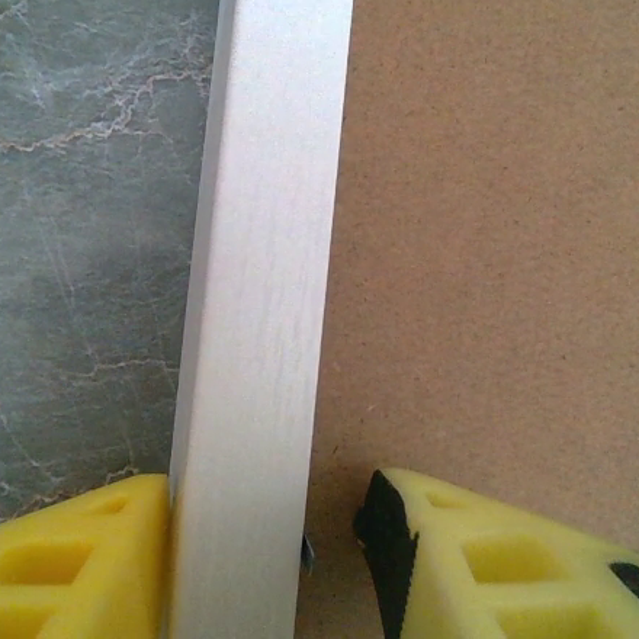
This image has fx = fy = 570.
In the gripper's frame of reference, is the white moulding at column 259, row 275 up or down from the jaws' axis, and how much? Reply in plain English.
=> The gripper's vertical error to the white moulding at column 259, row 275, expressed in its own frame, is 0.039 metres up.
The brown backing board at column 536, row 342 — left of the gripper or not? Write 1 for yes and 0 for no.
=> 0
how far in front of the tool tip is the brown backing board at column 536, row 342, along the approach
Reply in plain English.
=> In the pointing direction, the distance still to close between the jaws and the brown backing board at column 536, row 342 is 0.029 metres.
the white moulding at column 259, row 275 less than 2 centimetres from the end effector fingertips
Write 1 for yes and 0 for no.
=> 0
